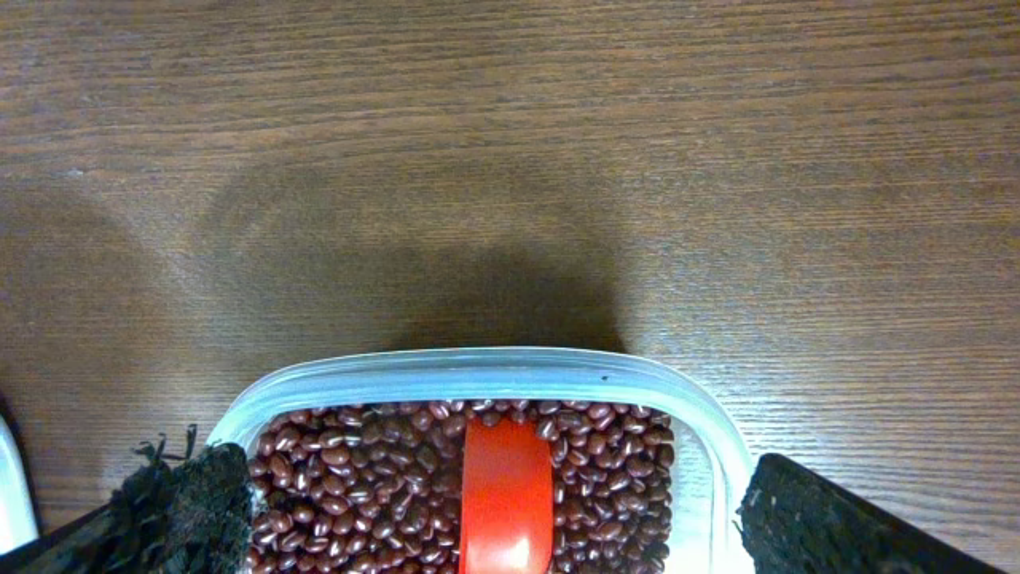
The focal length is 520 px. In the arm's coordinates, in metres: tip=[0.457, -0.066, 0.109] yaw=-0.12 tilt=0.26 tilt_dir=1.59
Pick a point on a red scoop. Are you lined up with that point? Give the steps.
Red scoop: at (507, 463)
Where the gripper would land: (511, 387)
Offset right in the picture ~ -0.002 m
Offset up in the picture ~ -0.032 m
Picture right, in the arm's axes = (cos(yaw), sin(yaw)) = (cos(-0.12), sin(-0.12)) = (0.993, -0.120)
Picture up, in the arm's axes = (-sin(yaw), cos(yaw)) = (0.120, 0.993)
Move = offset right * picture right + offset up * picture up = -0.002 * (0.993, -0.120) + (-0.032) * (0.120, 0.993) = (-0.006, -0.032) m
Target = tip + move = (0.457, -0.066) + (-0.006, -0.032) = (0.451, -0.098) m
Length of the move = sqrt((-0.006)**2 + (-0.032)**2) = 0.033 m
Lined up (within 0.02 m)? 0.033 >= 0.02, so no
